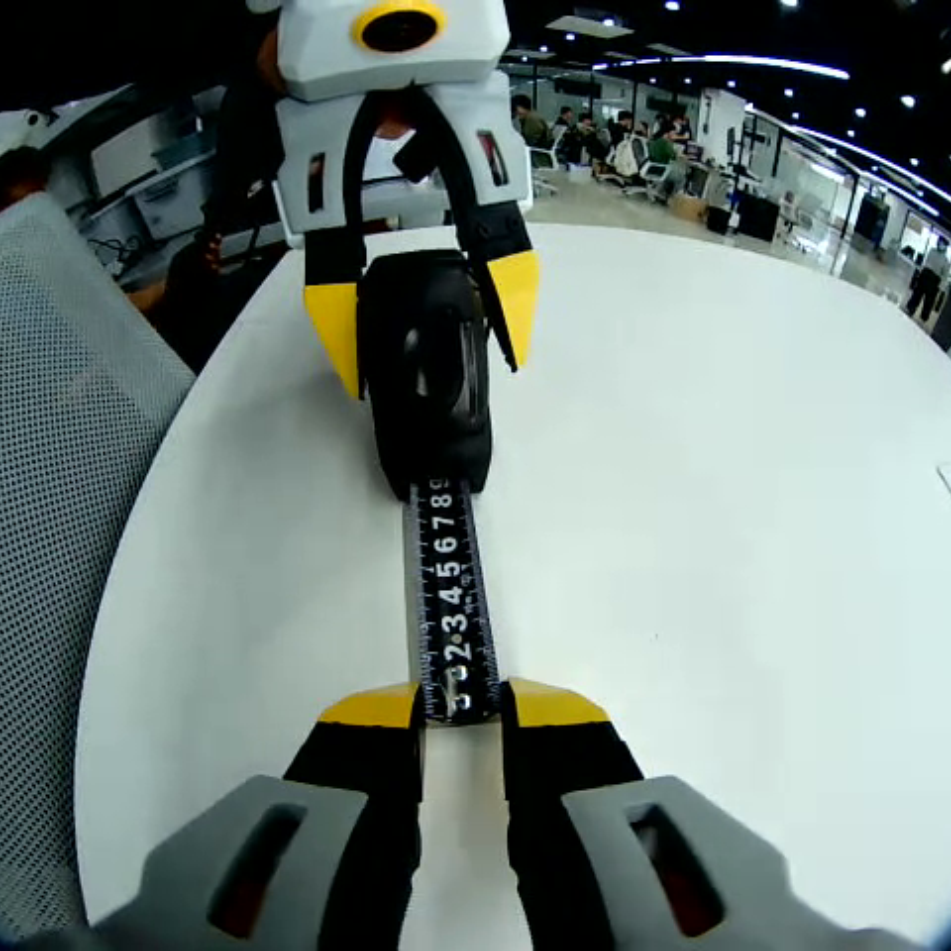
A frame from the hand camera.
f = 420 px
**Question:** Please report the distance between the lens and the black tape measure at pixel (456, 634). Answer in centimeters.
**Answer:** It's 12.7 cm away.

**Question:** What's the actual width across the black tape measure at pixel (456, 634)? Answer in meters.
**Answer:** Something like 0.022 m.

